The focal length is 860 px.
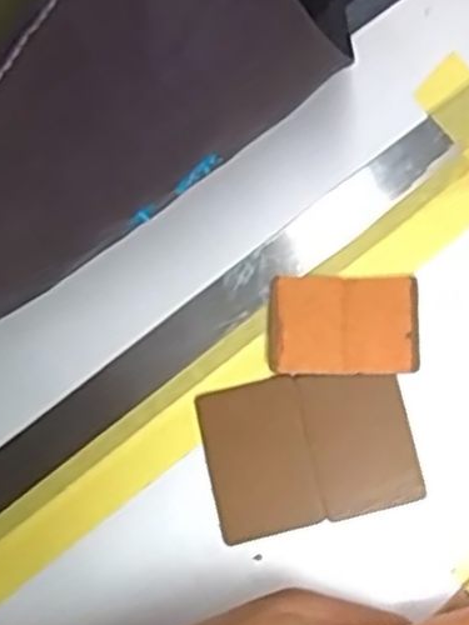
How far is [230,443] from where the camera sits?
29.9 cm

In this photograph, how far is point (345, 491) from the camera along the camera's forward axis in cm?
29.0

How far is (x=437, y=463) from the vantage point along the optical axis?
28.7 centimetres

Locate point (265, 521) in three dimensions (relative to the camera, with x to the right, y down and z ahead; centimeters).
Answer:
(1.1, 7.1, 29.1)

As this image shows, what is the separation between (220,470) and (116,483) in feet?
0.119

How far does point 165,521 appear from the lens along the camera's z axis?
0.311 m

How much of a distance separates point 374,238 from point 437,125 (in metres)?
0.049

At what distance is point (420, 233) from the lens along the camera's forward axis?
307 mm

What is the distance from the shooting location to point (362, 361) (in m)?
0.296

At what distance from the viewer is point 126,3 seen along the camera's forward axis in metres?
0.213

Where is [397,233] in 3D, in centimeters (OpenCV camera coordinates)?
(5.9, -2.9, 30.8)

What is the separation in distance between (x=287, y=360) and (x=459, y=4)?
0.502 ft

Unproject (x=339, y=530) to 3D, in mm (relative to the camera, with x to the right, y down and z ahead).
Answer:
(36, 74, 288)

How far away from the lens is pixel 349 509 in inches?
11.37

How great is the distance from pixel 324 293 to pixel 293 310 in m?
0.013

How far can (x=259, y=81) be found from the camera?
252 millimetres

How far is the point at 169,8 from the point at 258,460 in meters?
0.150

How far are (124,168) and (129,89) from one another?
0.082 ft
